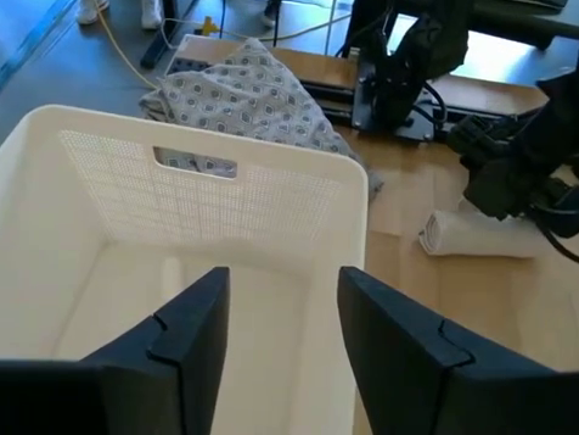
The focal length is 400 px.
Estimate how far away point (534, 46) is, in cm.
74.0
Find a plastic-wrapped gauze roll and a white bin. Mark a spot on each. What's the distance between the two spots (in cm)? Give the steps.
Plastic-wrapped gauze roll: at (461, 233), depth ≈ 48.2 cm
White bin: at (83, 226), depth ≈ 45.3 cm
Gap across the image ≈ 45.4 cm
Depth gap = 48.2 - 45.3 = 2.9 cm
Distance = √(gap across the image² + depth gap²) = √(45.4² + 2.9²) = 45.5 cm
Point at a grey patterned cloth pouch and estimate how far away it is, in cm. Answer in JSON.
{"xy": [242, 99], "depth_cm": 59.8}
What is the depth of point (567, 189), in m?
0.440
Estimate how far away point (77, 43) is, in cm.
220.2
